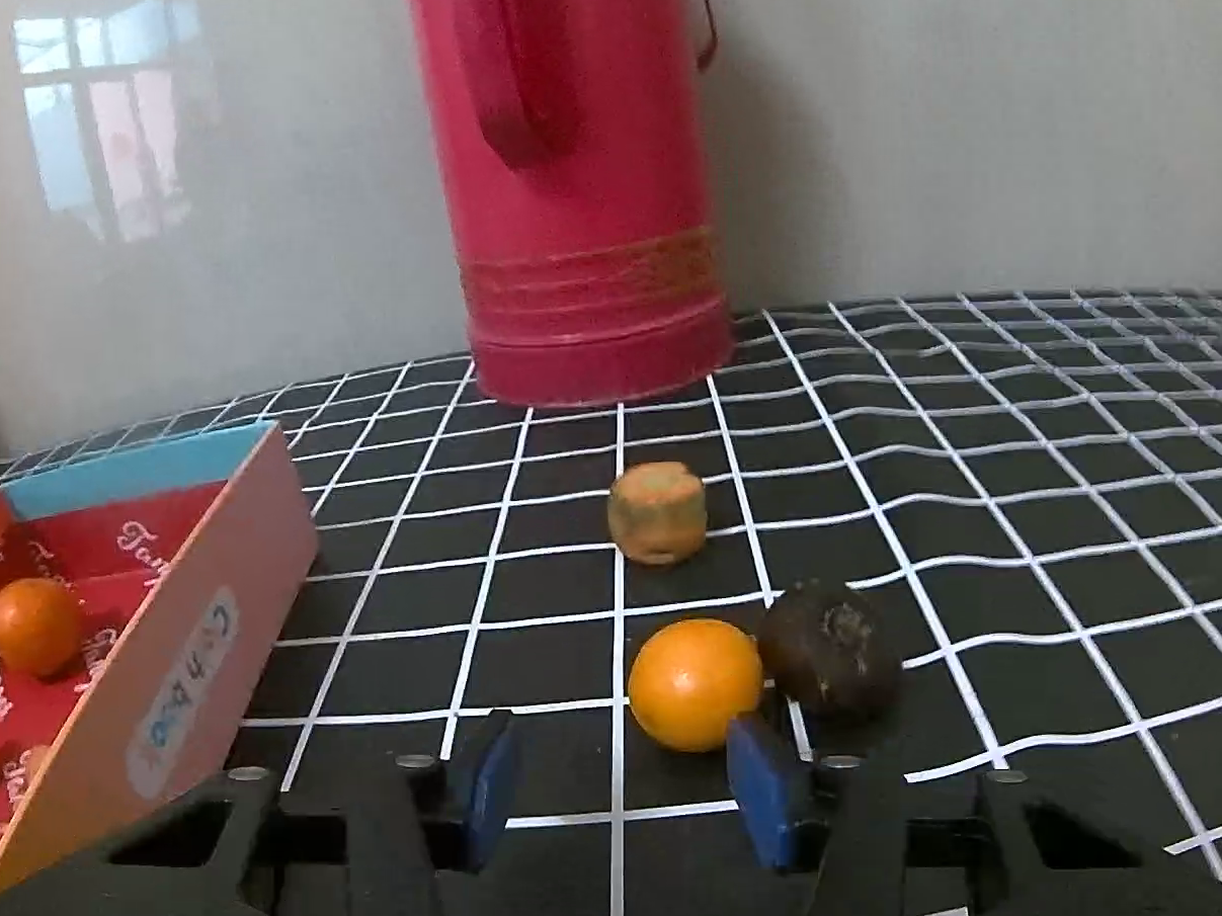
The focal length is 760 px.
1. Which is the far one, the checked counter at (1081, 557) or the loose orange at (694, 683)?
checked counter
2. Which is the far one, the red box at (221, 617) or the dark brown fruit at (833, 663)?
red box
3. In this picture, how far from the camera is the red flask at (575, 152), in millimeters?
306
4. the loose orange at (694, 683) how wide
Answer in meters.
0.032
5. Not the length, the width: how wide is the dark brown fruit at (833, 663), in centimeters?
2.9
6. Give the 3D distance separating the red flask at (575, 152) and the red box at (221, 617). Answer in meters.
0.244
